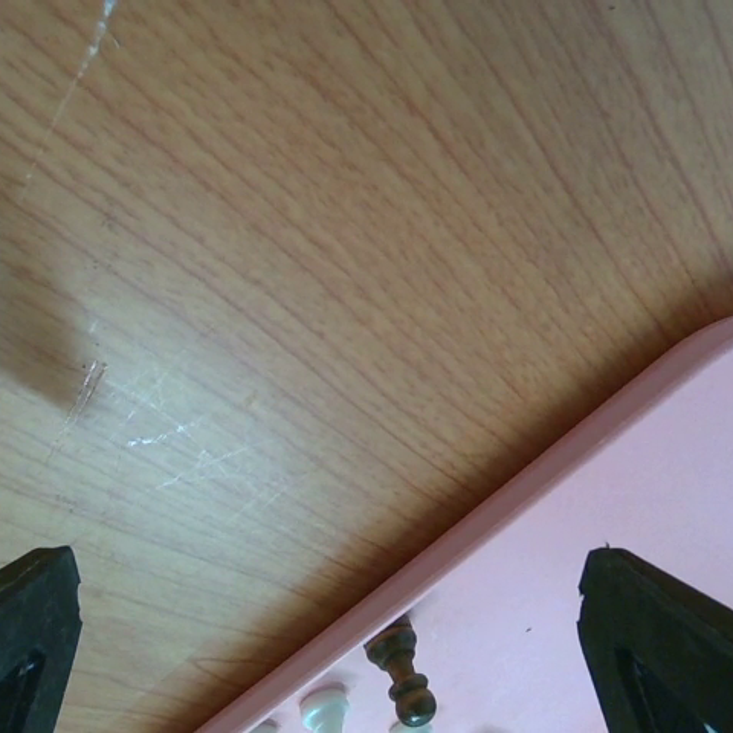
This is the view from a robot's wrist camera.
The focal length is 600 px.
Suppose you drive the end effector forward by 3 cm. Would you still come up short of the pink plastic tray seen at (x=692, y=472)?
A. No
B. Yes
Answer: B
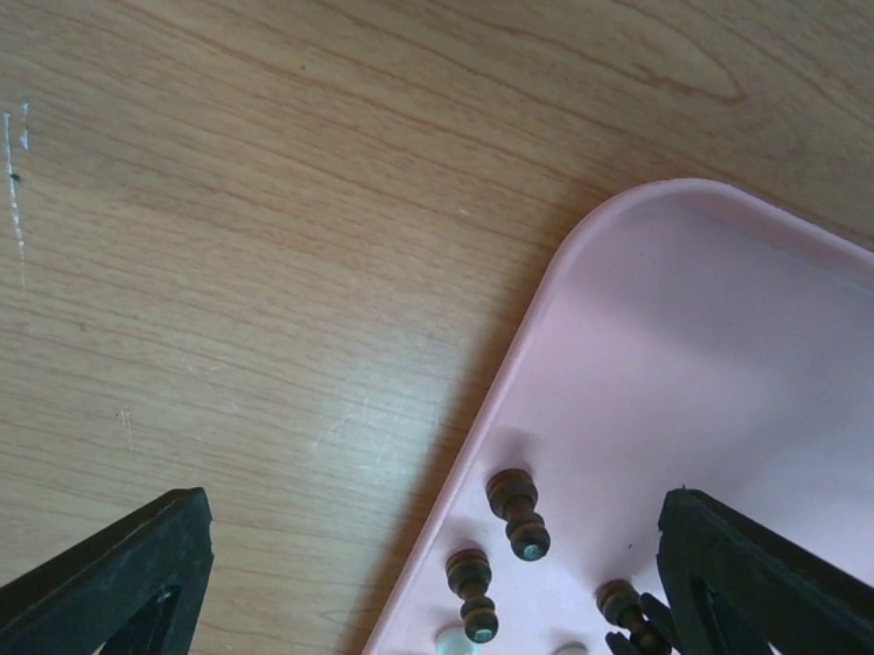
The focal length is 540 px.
Suppose you drive the end effector forward by 10 cm. Would you still come up short of the pink plastic tray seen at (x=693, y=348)?
A. No
B. Yes
Answer: A
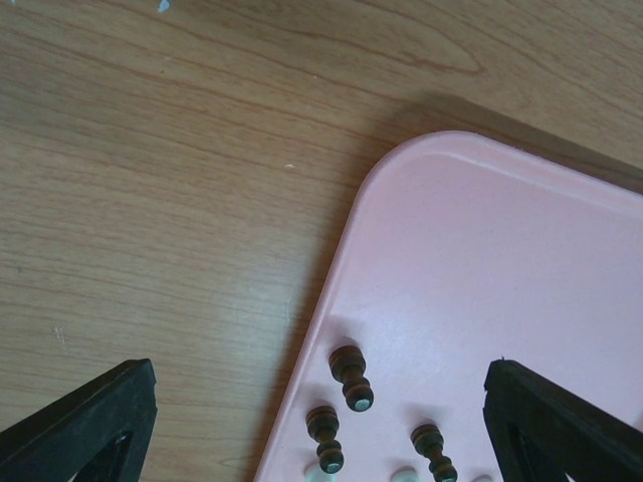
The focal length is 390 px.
Suppose you drive the end effector forward by 20 cm. Would you still come up short of the pink plastic tray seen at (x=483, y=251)?
A. Yes
B. No
Answer: B
